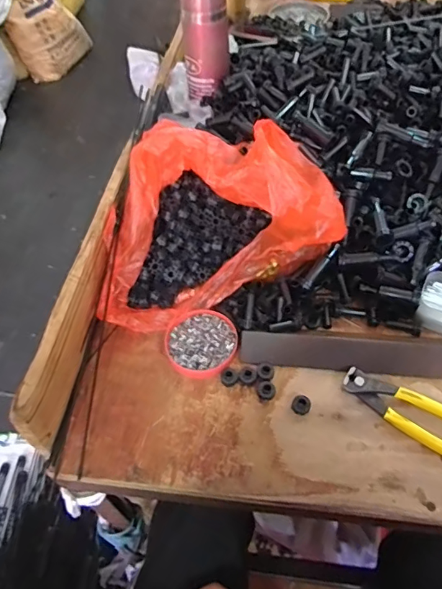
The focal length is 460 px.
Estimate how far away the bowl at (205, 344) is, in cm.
53.0
